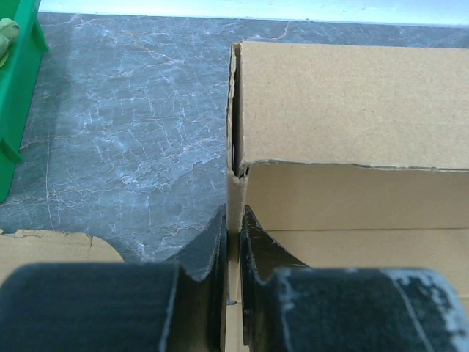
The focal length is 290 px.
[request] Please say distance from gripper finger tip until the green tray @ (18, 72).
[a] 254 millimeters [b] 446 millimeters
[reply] a
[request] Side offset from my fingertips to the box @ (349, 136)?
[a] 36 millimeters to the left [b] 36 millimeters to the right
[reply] b
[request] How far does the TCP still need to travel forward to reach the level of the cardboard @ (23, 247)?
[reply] 11 millimeters
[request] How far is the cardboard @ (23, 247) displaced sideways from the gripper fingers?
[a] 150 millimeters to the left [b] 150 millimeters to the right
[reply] a
